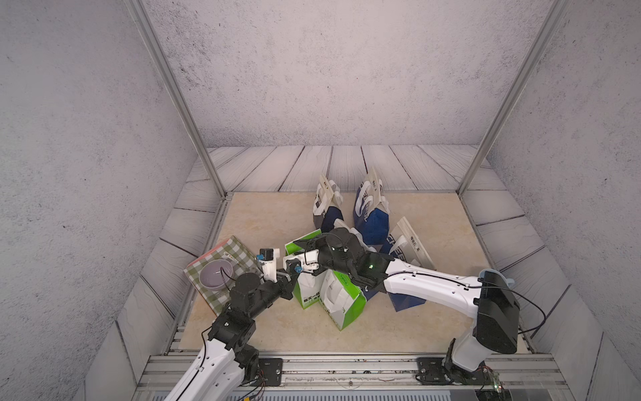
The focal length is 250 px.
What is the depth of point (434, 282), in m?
0.492
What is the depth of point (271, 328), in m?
0.835
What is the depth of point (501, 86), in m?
0.896
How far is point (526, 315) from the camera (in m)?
0.871
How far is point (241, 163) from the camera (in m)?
1.150
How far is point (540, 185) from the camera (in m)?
0.805
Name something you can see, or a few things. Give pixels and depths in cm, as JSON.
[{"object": "green checkered cloth mat", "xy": [230, 250], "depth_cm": 102.3}, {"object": "red board under cloth", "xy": [230, 238], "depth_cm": 105.3}, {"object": "blue bag standing rear", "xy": [372, 211], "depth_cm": 93.8}]
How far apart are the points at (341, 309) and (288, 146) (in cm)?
70.3
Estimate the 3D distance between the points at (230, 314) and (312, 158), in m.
0.726
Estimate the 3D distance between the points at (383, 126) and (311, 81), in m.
0.329
